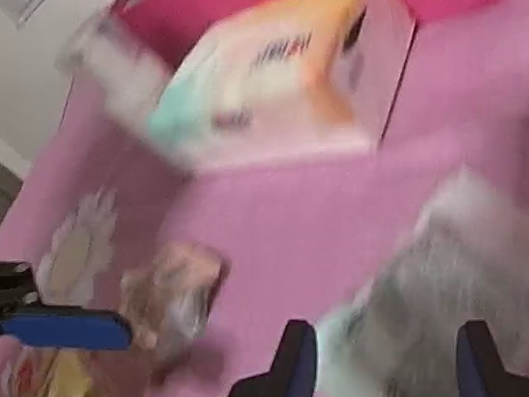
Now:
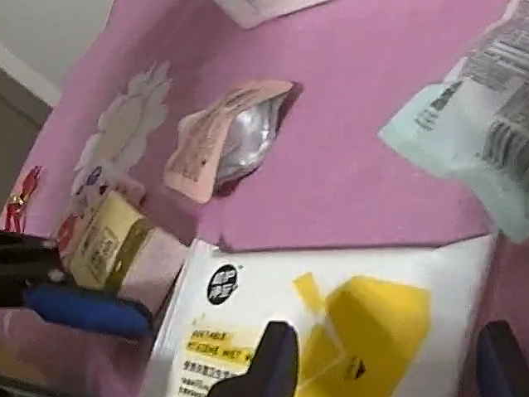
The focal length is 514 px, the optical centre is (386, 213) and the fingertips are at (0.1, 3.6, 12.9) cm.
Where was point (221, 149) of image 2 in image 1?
[158, 327]
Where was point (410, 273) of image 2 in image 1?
out of view
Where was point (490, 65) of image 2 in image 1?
[393, 300]
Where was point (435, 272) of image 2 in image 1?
out of view
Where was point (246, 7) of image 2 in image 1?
[178, 159]
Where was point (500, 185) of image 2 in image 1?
out of view
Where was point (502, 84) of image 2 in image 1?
[402, 331]
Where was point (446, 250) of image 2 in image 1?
out of view
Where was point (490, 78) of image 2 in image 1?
[391, 319]
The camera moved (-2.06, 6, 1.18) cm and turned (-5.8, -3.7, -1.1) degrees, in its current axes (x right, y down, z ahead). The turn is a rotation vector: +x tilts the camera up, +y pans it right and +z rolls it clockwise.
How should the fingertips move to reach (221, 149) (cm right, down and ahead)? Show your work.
In image 1: (158, 327)
Lens distortion: too large to triangulate
Depth ≈ 21.6 cm
Right of the camera ≈ -7.2 cm
Down from the camera ≈ -2.8 cm
From the fingertips = (right, down, depth) - fingertips = (-7.2, -2.8, 21.6) - (0.1, 3.6, 12.9) = (-7.3, -6.4, 8.7) cm
Between the fingers? no
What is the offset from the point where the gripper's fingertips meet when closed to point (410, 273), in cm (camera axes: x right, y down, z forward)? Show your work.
In image 1: out of view, so can't triangulate
Depth ≈ 14.1 cm
Right of the camera = (x - centre x) · depth / focal length = (410 - 386) · 14.1 / 514 = 0.7 cm
Down from the camera = (y - centre y) · depth / focal length = (273 - 213) · 14.1 / 514 = 1.6 cm
From the fingertips = (right, down, depth) - fingertips = (0.7, 1.6, 14.1) - (0.1, 3.6, 12.9) = (0.6, -2.0, 1.2) cm
Between the fingers? no
